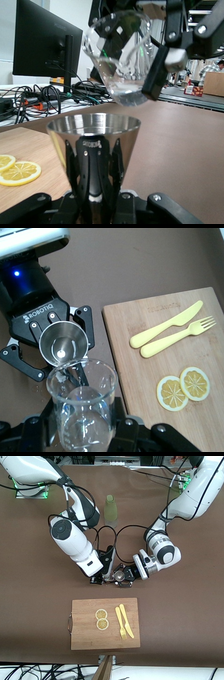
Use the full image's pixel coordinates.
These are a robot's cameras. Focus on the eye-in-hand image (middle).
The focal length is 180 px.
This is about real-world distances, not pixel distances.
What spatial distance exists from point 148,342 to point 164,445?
0.243m

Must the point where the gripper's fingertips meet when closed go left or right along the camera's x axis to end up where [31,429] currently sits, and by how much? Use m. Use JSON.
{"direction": "left", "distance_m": 0.025}

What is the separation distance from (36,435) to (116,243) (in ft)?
1.317

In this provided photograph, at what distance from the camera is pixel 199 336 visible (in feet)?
1.161

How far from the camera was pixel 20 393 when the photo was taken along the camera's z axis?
0.962 feet

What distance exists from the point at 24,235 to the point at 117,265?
26.6cm

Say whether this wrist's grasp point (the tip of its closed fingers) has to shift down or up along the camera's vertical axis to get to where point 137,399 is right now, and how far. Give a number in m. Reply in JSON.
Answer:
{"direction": "down", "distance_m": 0.040}

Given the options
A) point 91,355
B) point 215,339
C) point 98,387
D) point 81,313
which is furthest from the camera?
point 215,339

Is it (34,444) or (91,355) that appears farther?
(91,355)

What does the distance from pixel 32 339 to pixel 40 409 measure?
0.170 meters

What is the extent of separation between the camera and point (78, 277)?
360 mm

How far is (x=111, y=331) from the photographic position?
0.327 metres

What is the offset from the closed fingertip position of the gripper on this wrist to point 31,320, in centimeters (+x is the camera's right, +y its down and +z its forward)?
(-5.9, -8.1, 1.6)

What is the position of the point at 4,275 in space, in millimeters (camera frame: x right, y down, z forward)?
(-100, -61, 160)

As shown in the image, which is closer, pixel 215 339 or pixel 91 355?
pixel 91 355

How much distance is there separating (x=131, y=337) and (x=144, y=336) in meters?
0.023

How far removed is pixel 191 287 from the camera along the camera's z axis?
39.7 cm

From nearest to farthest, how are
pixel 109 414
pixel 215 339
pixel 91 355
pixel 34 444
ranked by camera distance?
pixel 34 444
pixel 109 414
pixel 91 355
pixel 215 339

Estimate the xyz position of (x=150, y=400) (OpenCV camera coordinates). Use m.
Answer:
(0.066, 0.102, 0.310)

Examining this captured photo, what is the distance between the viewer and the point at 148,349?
1.058 feet

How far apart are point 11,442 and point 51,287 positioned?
0.139 meters

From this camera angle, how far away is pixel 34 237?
0.469ft

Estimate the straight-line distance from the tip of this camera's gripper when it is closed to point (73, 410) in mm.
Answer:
41

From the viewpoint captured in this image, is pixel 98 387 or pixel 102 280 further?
pixel 102 280

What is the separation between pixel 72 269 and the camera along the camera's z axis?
36.2 centimetres

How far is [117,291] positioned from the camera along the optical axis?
366mm

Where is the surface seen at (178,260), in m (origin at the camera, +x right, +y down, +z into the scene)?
(0.146, -0.175, 0.409)
